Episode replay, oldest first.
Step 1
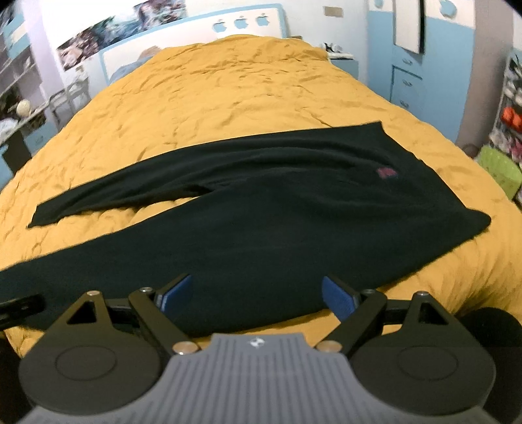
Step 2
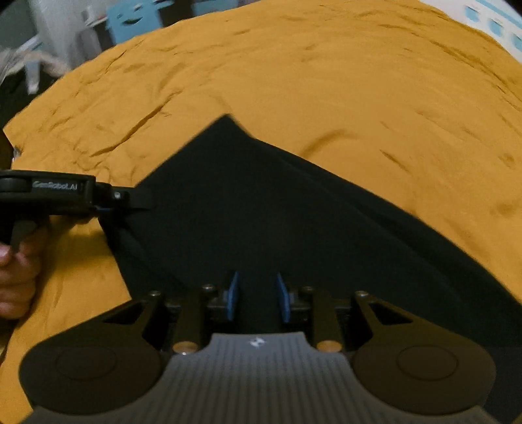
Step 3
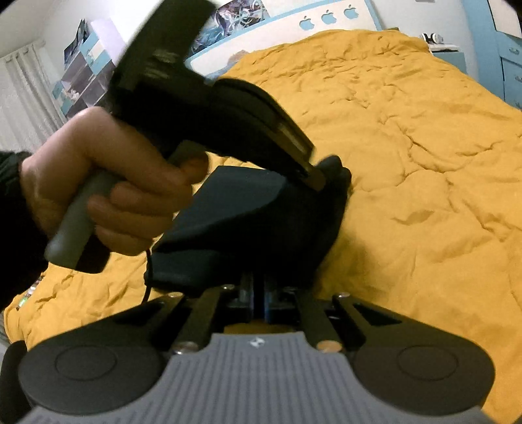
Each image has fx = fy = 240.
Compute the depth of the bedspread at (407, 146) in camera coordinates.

26.6 cm.

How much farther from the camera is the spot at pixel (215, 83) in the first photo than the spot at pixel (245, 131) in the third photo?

92.1 cm.

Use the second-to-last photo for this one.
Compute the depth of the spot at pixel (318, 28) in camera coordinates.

57.1 cm.

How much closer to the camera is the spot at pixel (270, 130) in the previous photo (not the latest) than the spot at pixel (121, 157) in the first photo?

32.0 cm.

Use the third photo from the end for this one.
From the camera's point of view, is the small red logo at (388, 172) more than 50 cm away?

No.

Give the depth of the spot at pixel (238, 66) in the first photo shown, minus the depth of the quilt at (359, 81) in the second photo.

86.4 cm.

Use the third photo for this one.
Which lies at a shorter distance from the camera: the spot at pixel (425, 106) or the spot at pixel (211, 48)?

The spot at pixel (425, 106).

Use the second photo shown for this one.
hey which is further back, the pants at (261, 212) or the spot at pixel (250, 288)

The pants at (261, 212).

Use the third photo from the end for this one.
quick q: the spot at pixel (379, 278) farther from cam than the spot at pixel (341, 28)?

No.

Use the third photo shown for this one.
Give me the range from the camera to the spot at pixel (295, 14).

119.2 cm.

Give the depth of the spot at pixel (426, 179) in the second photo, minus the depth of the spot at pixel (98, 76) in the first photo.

-127.2 cm.

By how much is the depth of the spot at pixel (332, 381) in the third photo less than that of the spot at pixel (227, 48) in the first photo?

128.0 cm.

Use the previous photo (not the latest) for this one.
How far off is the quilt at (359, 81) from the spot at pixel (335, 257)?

34.1 cm.

